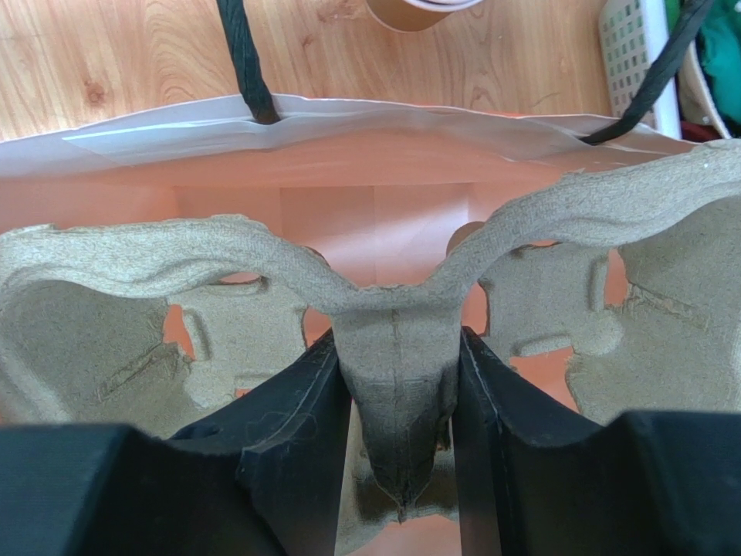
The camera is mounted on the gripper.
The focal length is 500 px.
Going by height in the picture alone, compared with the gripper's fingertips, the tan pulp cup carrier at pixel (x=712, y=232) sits higher.
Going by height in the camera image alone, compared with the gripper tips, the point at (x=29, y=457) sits lower.
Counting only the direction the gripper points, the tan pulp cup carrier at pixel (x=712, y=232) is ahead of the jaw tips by 9 millimetres.
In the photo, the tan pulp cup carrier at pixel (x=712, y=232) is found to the right of the gripper.
